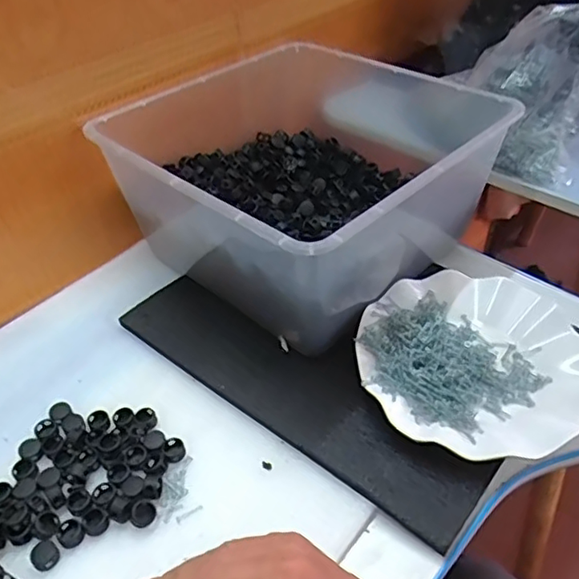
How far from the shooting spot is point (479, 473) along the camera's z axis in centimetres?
40.8

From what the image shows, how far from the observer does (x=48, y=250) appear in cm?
57.7

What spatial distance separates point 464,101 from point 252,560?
0.470 m

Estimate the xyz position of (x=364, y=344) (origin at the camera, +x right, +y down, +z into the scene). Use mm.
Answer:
(61, 45, 472)

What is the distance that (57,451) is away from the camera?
17.52 inches

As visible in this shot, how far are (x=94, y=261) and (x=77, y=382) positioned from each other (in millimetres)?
158

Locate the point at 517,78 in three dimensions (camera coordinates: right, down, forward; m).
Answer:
(0.225, -0.208, 0.571)

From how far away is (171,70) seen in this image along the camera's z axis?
0.605 m

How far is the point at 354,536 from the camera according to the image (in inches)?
15.69

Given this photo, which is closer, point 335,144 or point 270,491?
point 270,491

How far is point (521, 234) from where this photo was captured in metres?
1.668

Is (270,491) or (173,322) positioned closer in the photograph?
(270,491)

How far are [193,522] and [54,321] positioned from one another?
0.258m

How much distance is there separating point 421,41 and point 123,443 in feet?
2.430

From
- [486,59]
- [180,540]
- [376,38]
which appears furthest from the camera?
[376,38]

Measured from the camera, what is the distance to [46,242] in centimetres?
57.1

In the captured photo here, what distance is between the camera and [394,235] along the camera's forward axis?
0.577m

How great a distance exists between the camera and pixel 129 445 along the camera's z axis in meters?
0.444

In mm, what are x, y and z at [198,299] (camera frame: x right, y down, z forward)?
(-88, 10, 560)

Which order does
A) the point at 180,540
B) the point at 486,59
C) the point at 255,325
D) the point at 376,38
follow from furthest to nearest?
the point at 376,38 → the point at 486,59 → the point at 255,325 → the point at 180,540

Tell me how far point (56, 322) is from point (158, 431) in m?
0.177

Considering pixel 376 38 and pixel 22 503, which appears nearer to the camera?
pixel 22 503

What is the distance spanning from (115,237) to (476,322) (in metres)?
0.373
